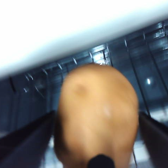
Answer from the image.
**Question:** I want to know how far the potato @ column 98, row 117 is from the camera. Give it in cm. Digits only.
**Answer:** 9.3

